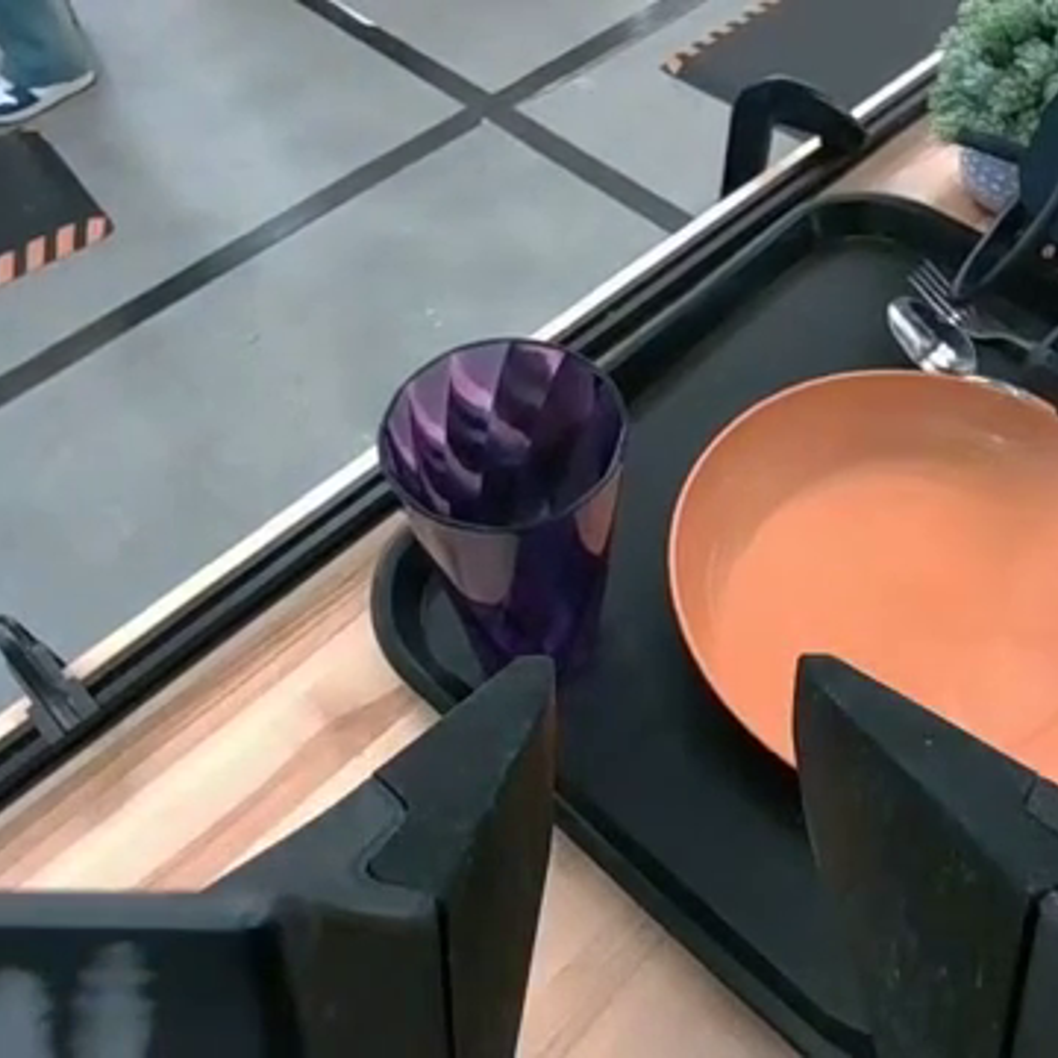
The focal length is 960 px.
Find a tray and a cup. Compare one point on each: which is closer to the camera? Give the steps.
Tray: at (683, 809), depth ≈ 43.2 cm
Cup: at (506, 415), depth ≈ 37.6 cm
Depths: 37.6 < 43.2
Closer: cup
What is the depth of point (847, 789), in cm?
8.9
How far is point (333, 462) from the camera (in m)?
1.691
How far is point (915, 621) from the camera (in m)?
0.477
